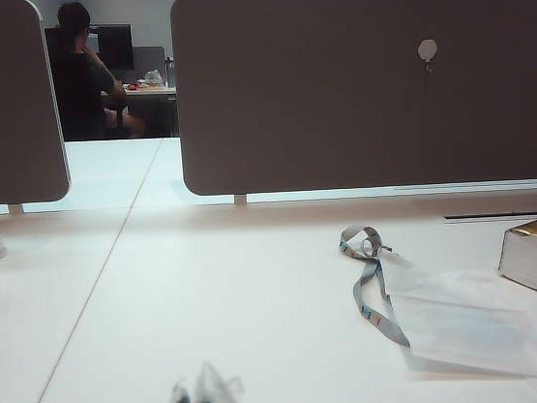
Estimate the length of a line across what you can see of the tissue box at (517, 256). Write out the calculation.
Real size ≈ 6.5 cm
Edges: (517, 226), (517, 282)
Apparent size = 282 - 226 = 56 px
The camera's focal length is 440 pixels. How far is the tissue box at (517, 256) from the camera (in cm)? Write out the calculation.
Distance = focal length · real size / apparent size = 440 · 6.5 / 56 = 51.1 cm
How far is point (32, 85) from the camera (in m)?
0.684
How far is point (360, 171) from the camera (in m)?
0.785
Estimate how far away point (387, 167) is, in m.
0.786
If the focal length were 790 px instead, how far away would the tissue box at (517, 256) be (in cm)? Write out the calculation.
Distance = focal length · real size / apparent size = 790 · 6.5 / 56 = 91.7 cm
